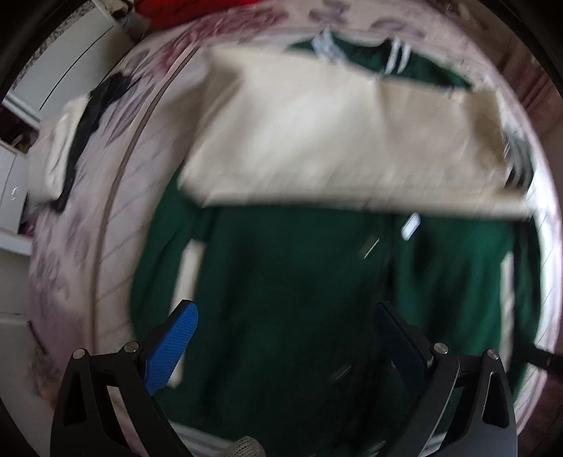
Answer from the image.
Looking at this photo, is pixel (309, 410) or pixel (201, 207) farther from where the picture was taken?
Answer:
Pixel (201, 207).
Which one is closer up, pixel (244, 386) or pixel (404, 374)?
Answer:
Pixel (404, 374).
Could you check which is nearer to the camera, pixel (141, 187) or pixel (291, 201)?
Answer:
Pixel (291, 201).
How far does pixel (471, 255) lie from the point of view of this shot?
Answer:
~18.5 centimeters.
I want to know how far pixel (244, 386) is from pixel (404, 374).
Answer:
~18.6 centimeters.
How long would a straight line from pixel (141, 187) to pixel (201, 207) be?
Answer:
~18.6 centimeters.
